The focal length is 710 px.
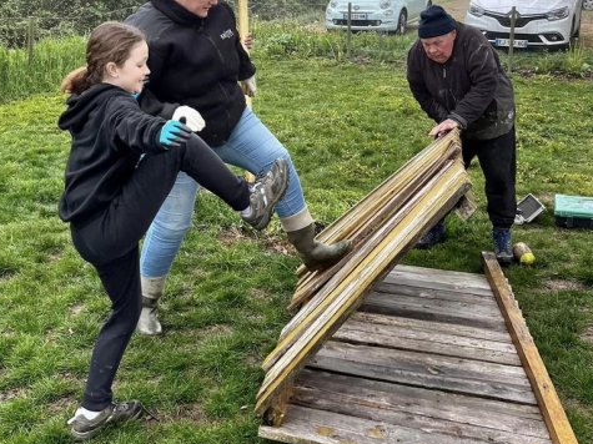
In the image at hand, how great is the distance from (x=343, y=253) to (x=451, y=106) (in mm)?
1412

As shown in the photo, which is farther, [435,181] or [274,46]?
[274,46]

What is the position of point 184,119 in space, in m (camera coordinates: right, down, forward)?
(-0.42, -0.38, 2.64)

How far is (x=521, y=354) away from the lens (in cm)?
360

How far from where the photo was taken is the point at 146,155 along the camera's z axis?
2703 millimetres

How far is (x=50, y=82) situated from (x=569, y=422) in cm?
1005

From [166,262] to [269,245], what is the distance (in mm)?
1557

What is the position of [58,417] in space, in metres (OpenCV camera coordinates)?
(-1.10, 0.90, 3.26)

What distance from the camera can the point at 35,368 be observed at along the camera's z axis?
3.65m

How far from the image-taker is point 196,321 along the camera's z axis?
422 centimetres

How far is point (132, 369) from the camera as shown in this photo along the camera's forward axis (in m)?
3.71

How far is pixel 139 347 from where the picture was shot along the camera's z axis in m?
3.91

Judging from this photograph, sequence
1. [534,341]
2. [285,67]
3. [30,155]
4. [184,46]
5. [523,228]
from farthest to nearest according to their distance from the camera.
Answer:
[285,67] → [30,155] → [523,228] → [534,341] → [184,46]

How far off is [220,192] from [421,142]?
5.65 m

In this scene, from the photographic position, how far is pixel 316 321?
3.13 metres

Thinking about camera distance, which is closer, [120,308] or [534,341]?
[120,308]

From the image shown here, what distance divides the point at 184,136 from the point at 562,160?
6185 mm

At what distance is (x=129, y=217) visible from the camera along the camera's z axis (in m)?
2.73

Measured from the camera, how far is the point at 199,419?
3.31 m

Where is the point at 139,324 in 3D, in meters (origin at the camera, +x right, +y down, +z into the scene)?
(-0.89, 0.59, 4.04)

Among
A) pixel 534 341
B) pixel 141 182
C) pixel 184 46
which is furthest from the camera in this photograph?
pixel 534 341

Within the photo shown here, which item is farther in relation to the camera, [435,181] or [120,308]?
[435,181]

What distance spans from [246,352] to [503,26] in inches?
422
